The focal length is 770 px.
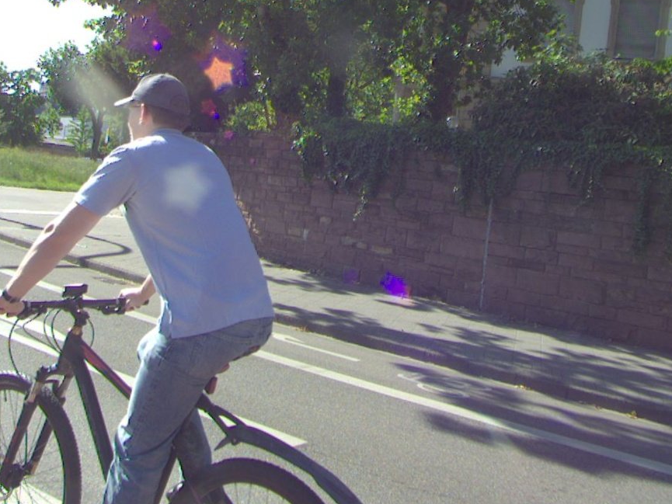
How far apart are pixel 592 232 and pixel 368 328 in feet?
11.0

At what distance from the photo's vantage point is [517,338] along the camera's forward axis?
32.5 ft

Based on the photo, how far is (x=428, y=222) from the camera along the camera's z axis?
1210 centimetres

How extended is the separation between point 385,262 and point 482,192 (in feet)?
6.85

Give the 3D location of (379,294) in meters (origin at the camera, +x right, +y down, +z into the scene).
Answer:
(0.67, 0.63, 12.11)

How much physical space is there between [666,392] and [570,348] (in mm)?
1728

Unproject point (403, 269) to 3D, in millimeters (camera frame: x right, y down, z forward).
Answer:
(1059, 249, 12431)

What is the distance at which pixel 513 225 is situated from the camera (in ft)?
36.8

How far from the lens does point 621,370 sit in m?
8.71

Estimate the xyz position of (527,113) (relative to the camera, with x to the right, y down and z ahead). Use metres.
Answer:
(2.81, -1.97, 11.43)

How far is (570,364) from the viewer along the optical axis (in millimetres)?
8715

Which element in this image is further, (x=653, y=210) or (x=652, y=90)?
(x=652, y=90)

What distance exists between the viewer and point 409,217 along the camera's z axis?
12284mm

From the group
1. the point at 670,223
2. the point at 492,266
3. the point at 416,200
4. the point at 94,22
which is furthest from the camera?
the point at 94,22

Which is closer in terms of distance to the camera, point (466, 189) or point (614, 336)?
point (614, 336)

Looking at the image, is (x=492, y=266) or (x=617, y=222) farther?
(x=492, y=266)

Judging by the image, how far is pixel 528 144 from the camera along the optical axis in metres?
11.0

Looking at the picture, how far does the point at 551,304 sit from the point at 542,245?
0.79 meters

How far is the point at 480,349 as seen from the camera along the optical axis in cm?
897

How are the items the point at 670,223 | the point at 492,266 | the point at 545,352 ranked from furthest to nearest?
the point at 492,266 > the point at 670,223 > the point at 545,352

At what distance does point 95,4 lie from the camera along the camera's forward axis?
16.9m

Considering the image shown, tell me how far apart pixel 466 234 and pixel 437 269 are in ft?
2.36

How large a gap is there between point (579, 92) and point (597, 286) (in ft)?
8.72
